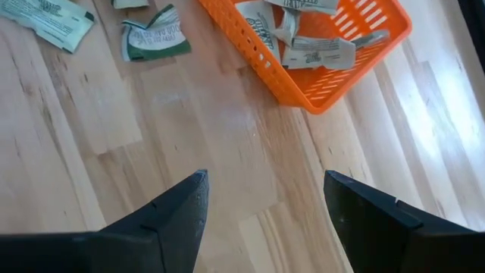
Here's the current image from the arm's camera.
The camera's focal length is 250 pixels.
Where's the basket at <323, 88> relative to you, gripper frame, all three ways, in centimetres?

right 4.9 / up 2.5 / forward 9.4

